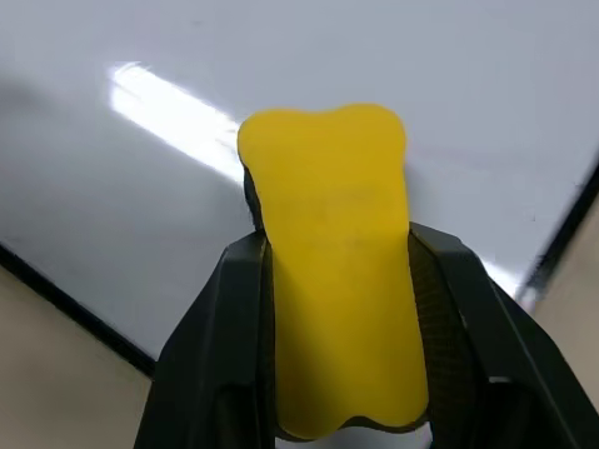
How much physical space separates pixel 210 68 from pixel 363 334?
86 mm

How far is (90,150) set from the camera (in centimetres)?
13.3

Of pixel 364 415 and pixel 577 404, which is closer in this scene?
pixel 577 404

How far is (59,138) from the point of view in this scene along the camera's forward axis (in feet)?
0.44

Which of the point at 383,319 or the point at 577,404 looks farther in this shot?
the point at 383,319

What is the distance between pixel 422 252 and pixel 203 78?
0.08 meters

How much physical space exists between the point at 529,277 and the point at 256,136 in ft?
0.24

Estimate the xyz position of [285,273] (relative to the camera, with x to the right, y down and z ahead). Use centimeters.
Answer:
(-0.3, 0.9, 9.4)

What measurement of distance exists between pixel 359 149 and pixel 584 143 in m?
0.06

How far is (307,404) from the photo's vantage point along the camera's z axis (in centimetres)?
8.9

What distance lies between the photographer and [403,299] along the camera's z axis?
0.09 metres

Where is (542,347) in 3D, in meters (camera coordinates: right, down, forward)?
(0.033, 0.017, 0.069)

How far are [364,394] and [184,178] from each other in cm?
7.3

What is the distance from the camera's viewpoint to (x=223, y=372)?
0.211 feet

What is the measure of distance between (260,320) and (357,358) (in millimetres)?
26

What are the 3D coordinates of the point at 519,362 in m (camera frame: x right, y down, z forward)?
(0.029, 0.018, 0.066)

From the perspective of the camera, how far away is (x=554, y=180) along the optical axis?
124 millimetres

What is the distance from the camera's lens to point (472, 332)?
69mm

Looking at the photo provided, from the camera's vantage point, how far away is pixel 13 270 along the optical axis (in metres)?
0.12

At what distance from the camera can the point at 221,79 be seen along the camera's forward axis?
0.444 feet
